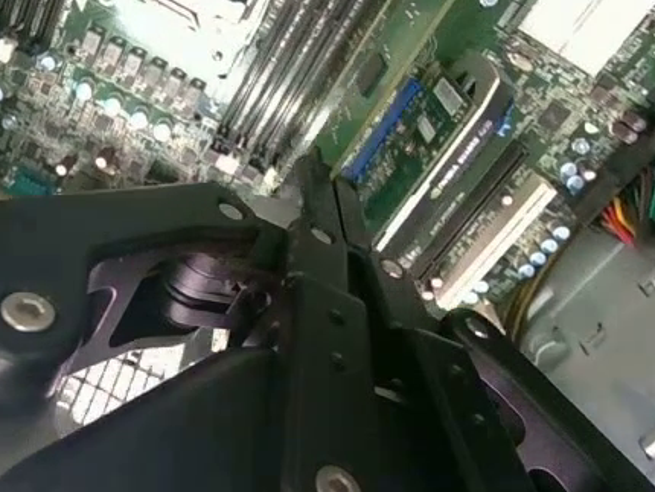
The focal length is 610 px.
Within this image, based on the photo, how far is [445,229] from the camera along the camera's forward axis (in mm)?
325

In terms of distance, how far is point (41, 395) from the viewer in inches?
2.78

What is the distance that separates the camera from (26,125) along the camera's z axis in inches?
11.49

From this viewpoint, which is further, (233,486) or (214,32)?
(214,32)

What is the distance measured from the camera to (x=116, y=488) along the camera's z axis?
0.200ft

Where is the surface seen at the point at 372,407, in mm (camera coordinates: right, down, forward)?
(6, 21, 82)

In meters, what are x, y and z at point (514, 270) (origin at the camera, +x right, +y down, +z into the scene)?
(0.102, 0.013, 0.342)

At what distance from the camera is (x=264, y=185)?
0.311 metres

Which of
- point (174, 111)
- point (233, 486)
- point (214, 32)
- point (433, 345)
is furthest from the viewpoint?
point (174, 111)

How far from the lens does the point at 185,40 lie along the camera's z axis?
0.272 meters

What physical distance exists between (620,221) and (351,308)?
0.754ft

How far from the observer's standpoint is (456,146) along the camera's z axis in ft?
0.754

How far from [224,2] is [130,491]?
0.239 metres

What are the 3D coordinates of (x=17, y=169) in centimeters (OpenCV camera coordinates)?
(-16.3, -4.0, 30.3)

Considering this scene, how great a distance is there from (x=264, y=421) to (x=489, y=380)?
0.182ft

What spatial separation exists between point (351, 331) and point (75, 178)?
24.8 centimetres

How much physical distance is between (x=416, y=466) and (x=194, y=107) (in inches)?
9.43

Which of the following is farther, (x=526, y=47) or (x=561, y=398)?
(x=526, y=47)

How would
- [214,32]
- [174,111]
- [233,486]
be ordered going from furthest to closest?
[174,111] → [214,32] → [233,486]

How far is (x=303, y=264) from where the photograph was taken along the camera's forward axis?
0.115 meters

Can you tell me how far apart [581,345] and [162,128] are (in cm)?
22.6

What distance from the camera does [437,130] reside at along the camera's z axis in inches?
9.40

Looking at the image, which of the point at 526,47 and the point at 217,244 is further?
the point at 526,47
